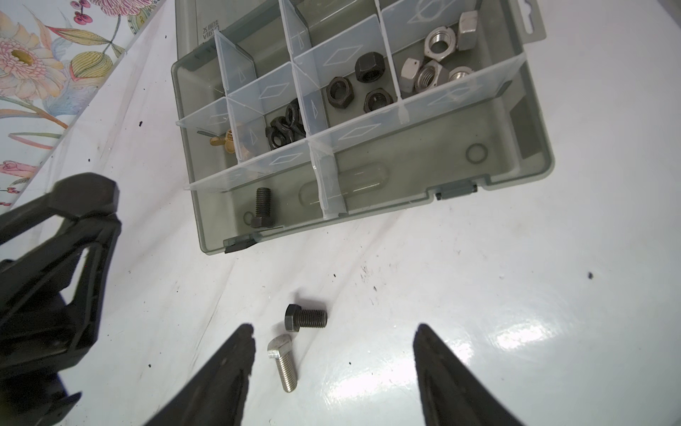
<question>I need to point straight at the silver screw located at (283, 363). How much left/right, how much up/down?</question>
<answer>left 5.4 centimetres, down 16.4 centimetres</answer>
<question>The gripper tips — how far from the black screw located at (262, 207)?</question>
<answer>18.1 centimetres</answer>
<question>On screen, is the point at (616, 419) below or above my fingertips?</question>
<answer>below</answer>
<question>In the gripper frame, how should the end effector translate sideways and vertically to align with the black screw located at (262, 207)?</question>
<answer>left 7.6 centimetres, down 2.7 centimetres</answer>
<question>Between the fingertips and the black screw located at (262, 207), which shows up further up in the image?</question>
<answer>the black screw located at (262, 207)</answer>
